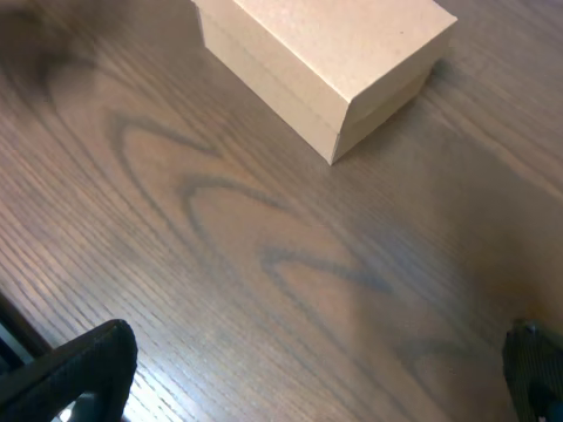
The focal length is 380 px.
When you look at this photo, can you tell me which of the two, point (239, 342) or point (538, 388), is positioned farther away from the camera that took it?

Point (239, 342).

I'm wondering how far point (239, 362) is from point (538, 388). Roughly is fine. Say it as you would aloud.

Two hundred fifty-two millimetres.

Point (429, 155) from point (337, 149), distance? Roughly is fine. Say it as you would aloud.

One hundred three millimetres.

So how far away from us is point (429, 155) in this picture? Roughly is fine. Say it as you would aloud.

Three hundred sixty-six millimetres.

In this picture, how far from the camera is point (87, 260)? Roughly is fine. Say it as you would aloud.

Three hundred twenty-six millimetres.

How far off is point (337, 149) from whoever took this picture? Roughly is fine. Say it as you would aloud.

Three hundred thirty-three millimetres.

